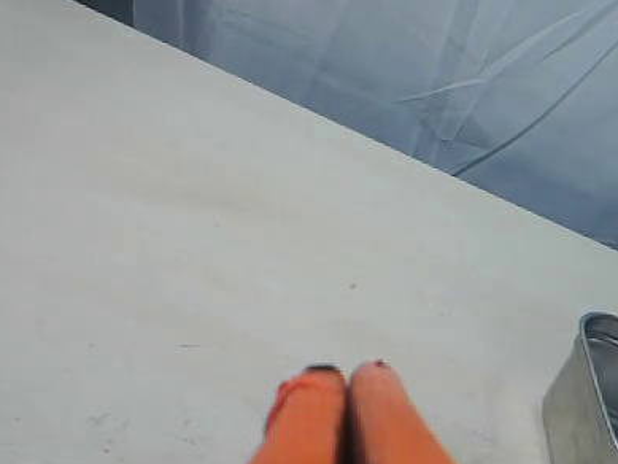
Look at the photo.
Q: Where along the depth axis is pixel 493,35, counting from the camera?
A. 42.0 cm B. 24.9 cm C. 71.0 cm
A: C.
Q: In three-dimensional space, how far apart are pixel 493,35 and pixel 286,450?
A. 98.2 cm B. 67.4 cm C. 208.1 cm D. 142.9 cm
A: B.
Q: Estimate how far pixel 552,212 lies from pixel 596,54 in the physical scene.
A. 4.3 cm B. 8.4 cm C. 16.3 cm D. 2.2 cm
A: C.
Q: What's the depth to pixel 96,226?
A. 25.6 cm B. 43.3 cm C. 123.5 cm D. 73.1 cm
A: B.
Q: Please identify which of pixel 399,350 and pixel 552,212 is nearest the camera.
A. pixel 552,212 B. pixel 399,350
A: B.
